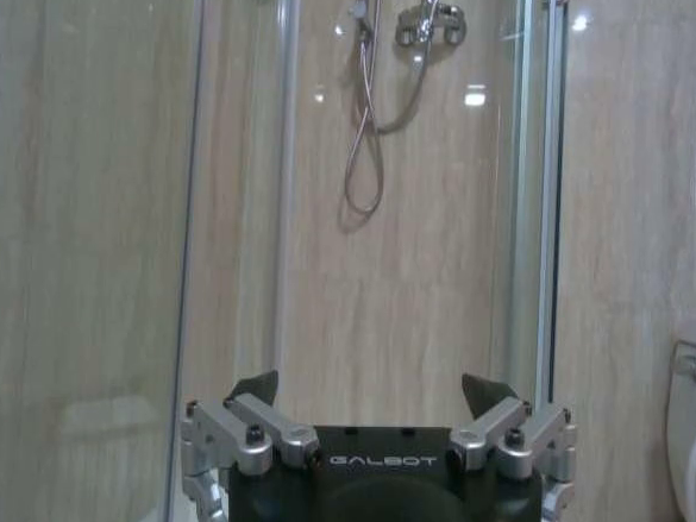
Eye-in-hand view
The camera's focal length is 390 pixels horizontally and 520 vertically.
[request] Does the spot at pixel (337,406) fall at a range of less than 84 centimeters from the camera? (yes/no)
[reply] No
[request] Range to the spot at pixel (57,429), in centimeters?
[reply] Close to 44.5 centimeters.
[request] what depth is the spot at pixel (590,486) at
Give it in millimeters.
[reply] 1028 millimeters.
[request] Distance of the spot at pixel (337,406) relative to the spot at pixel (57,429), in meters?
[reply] Somewhere around 0.791 meters.
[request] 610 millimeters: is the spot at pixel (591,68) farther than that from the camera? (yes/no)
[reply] Yes
